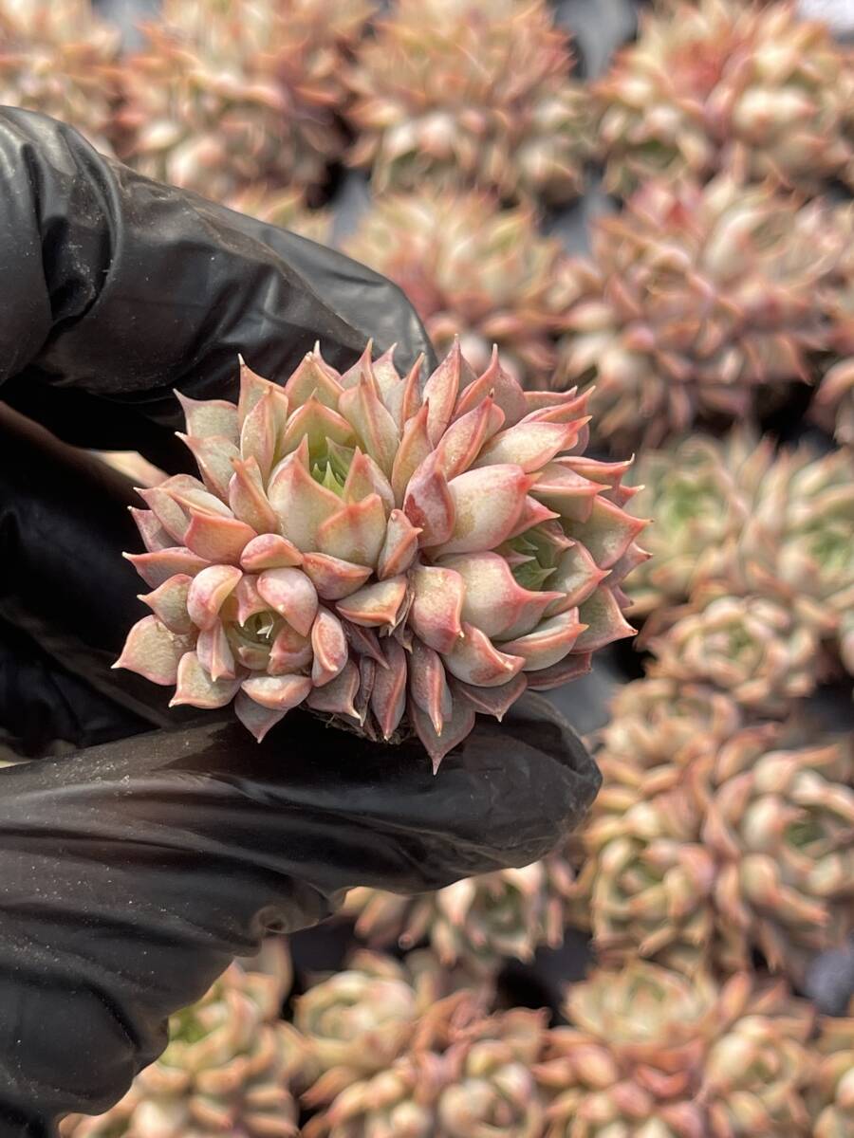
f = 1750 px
What distance is the pink succulent rosette @ [380, 550] from the camera at?
[A] 988 mm [B] 205 mm [C] 585 mm [D] 346 mm
[B]
Is the point at [89, 310] more distant from the camera than 500 mm?
[A] Yes [B] No
[B]
Give the depth of the point at [232, 624] relative to the camera.
[A] 140 mm [B] 95 mm [C] 207 mm [D] 305 mm
[C]
Could you estimate how far the point at [477, 515] is from the camera?
[A] 139 mm [B] 65 mm [C] 95 mm [D] 203 mm
[D]
Guess how far the point at [472, 447] is from the lens.
[A] 207 mm [B] 340 mm
[A]
How far is the pink succulent rosette @ [380, 550] away from the point at [89, 310]?
[A] 128 mm [B] 73 mm [C] 23 mm [D] 41 mm
[B]
